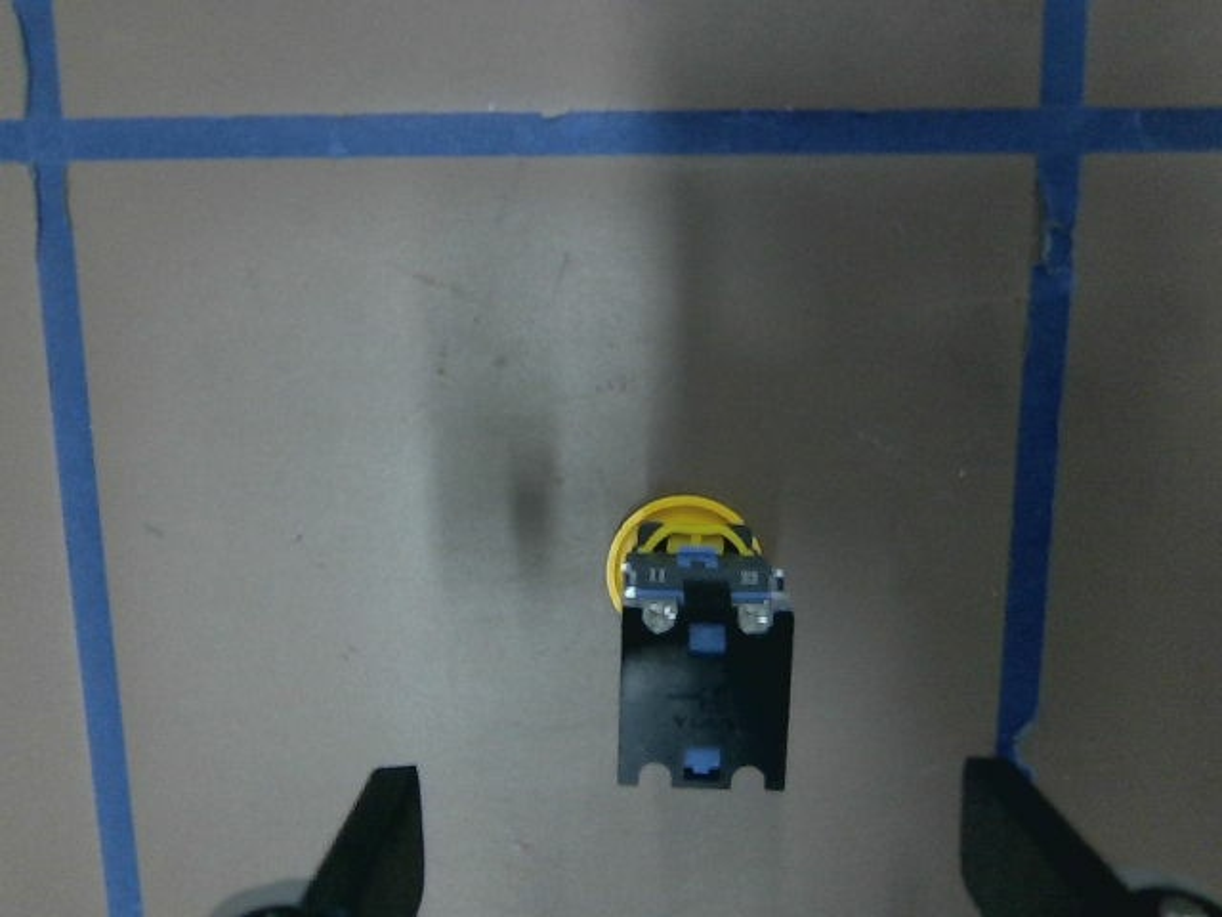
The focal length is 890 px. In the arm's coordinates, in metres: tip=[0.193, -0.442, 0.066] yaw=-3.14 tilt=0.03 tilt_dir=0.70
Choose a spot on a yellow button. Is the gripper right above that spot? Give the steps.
Yellow button: at (697, 660)
Where the gripper would land: (685, 779)
Offset right in the picture ~ 0.003 m
Offset up in the picture ~ 0.025 m
Picture right, in the arm's axes = (cos(yaw), sin(yaw)) = (cos(-3.14), sin(-3.14)) = (-1.000, -0.002)
Picture up, in the arm's axes = (-sin(yaw), cos(yaw)) = (0.002, -1.000)
Move = offset right * picture right + offset up * picture up = 0.003 * (-1.000, -0.002) + 0.025 * (0.002, -1.000) = (-0.003, -0.025) m
Goal = tip + move = (0.193, -0.442) + (-0.003, -0.025) = (0.190, -0.467) m
Length of the move = sqrt((-0.003)**2 + (-0.025)**2) = 0.025 m
Lined up (within 0.02 m)? 0.025 >= 0.02, so no
